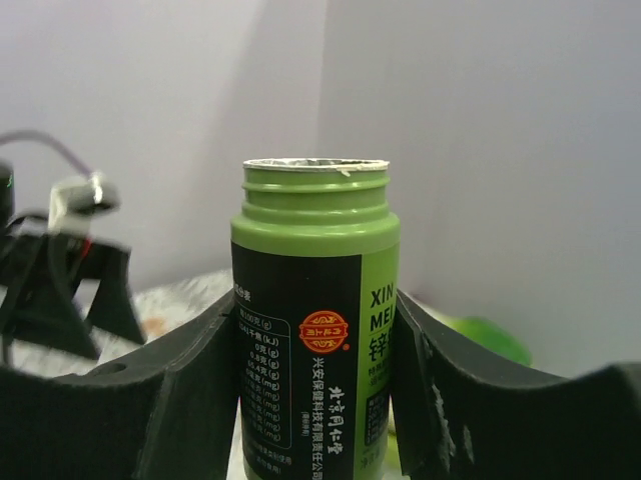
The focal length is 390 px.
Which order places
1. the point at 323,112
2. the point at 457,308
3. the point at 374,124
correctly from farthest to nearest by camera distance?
the point at 323,112 → the point at 374,124 → the point at 457,308

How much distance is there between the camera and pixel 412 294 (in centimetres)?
86.3

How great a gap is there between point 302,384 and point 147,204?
838 millimetres

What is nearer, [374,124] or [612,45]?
[612,45]

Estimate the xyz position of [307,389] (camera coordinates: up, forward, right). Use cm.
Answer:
(-3.8, 10.3, -0.3)

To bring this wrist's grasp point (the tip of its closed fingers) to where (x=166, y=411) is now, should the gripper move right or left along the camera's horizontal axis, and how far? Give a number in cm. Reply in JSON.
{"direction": "left", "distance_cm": 2.5}

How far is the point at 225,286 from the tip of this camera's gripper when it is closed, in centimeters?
81.2

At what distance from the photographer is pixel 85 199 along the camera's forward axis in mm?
396

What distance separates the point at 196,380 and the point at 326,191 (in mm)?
50

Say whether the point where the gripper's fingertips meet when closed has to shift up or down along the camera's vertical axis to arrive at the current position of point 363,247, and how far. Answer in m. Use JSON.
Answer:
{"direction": "up", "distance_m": 0.018}

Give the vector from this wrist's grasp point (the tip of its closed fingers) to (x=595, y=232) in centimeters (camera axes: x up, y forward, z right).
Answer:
(3.6, 40.3, 39.1)

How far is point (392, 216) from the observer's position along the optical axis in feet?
0.347

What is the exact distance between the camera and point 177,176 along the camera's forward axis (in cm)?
86.2

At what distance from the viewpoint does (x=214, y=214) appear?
37.73 inches

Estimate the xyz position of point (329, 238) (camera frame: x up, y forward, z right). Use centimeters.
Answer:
(0.1, 9.2, 0.2)

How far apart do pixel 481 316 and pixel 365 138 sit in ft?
1.474

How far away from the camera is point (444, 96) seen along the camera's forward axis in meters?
0.705

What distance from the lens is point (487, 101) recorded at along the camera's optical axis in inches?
25.38

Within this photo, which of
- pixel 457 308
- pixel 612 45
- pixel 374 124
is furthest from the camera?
pixel 374 124

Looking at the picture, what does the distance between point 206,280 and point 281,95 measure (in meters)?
0.476

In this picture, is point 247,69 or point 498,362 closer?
point 498,362

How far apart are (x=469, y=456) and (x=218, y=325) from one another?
0.065 metres

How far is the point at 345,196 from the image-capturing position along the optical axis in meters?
0.093

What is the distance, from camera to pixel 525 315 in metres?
0.661

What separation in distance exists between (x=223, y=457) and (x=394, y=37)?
83.2 cm

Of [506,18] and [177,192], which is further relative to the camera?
[177,192]

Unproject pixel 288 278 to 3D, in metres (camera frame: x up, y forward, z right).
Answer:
(-0.008, 0.095, -0.008)
